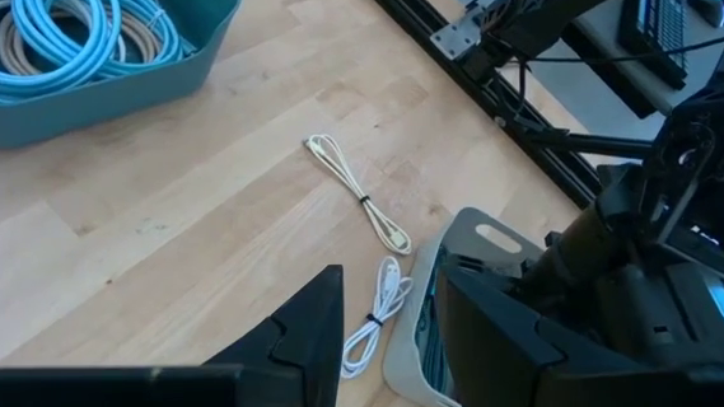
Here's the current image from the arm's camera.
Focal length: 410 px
Distance (pixel <140, 246>, pixel <300, 75>) (mm) ... 286
pixel <500, 174> depth value (mm) ... 602
pixel <300, 75>/pixel <134, 298> closer to camera ... pixel <134, 298>
true distance pixel <134, 298> to pixel <206, 356> (mm) ... 79
pixel <206, 356> depth (from camera) (mm) ... 344
viewer distance to pixel <1, 60> (mm) ... 357
true distance pixel <500, 174> to pixel <1, 60> (mm) ... 585
